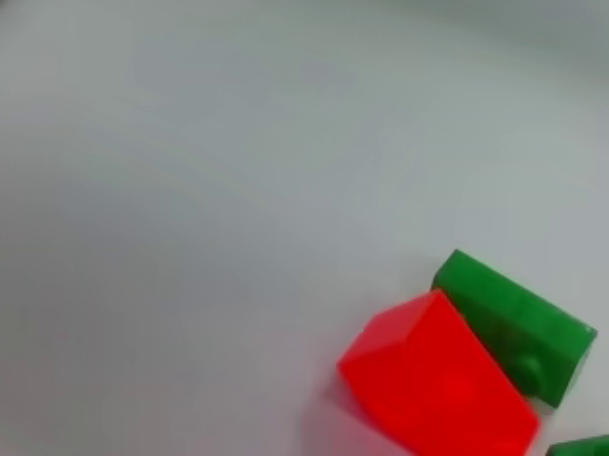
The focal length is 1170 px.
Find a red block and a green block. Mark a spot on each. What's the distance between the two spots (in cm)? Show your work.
Red block: at (424, 377), depth ≈ 21.0 cm
Green block: at (536, 342), depth ≈ 22.2 cm
Difference in the image plane ≈ 2.3 cm
Depth difference = 22.2 - 21.0 = 1.2 cm
Distance = sqrt(difference in the image plane^2 + depth difference^2) = sqrt(2.3^2 + 1.2^2) = 2.6 cm
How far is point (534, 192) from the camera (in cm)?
27.7
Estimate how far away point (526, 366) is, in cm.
22.3
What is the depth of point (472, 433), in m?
0.21
